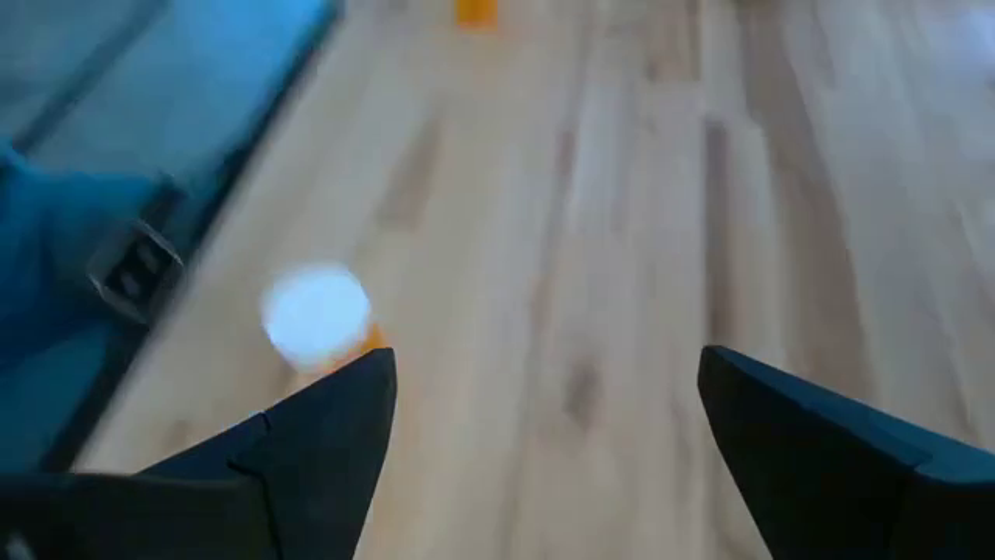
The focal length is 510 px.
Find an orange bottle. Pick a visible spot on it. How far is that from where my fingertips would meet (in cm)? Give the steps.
Where the fingertips would meet: at (555, 366), depth ≈ 10.9 cm
Orange bottle: at (319, 318), depth ≈ 22.4 cm
Ahead = object depth - fingertip depth = 22.4 - 10.9 = 11.5 cm
Right of the fingertips ≈ -9.4 cm
Down from the fingertips ≈ -0.2 cm
Total distance = √(ahead² + right² + down²) = √(11.5² + (-9.4)² + (-0.2)²) = 14.9 cm
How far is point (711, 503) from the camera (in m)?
0.231
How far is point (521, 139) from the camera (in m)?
0.368
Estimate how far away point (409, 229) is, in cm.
32.9
